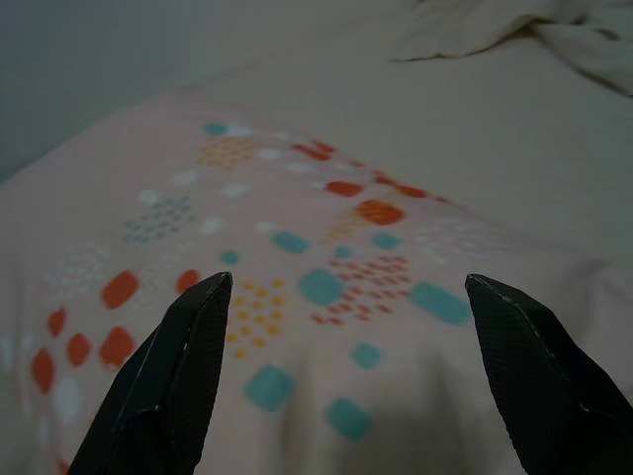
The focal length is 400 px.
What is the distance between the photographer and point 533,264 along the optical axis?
290mm

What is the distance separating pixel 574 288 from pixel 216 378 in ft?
0.95

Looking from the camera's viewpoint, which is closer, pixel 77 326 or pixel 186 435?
pixel 186 435

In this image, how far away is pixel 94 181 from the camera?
412 millimetres

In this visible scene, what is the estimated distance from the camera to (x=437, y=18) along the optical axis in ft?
2.57

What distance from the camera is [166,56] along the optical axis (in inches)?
33.05

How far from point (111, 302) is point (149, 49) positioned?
2.275 ft

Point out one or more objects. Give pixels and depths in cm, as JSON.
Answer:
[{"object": "patterned cover", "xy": [298, 248], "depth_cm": 30.3}]

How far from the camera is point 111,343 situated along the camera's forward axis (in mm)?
292

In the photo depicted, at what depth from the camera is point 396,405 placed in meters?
0.22

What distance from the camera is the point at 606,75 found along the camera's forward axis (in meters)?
0.57

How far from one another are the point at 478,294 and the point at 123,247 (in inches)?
12.15

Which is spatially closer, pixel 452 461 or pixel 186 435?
pixel 186 435

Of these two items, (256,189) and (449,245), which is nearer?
(449,245)

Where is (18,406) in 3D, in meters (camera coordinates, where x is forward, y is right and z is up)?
(0.325, -0.238, -0.137)

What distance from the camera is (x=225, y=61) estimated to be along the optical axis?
869mm

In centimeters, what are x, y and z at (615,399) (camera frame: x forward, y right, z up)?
(6.7, 4.9, -2.7)

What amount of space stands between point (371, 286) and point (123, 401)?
22.0 centimetres
